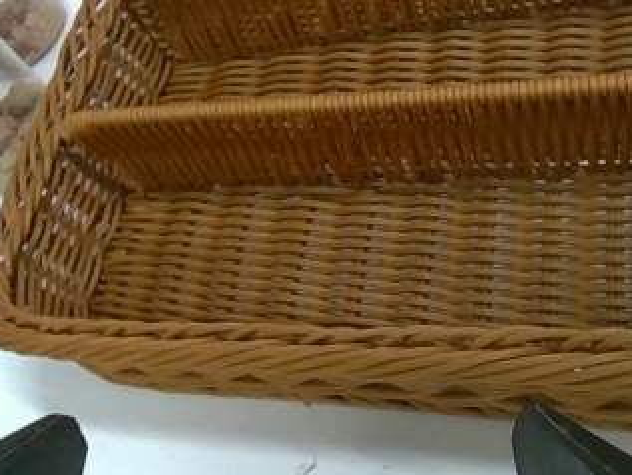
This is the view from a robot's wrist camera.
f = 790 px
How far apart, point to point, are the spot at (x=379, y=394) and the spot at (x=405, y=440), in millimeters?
22 millimeters
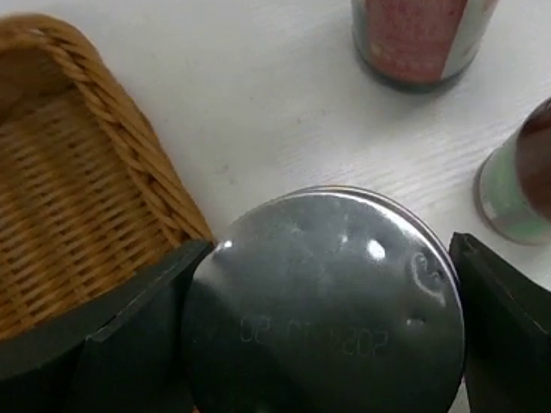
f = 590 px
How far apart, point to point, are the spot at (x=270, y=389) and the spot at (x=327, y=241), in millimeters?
29 millimeters
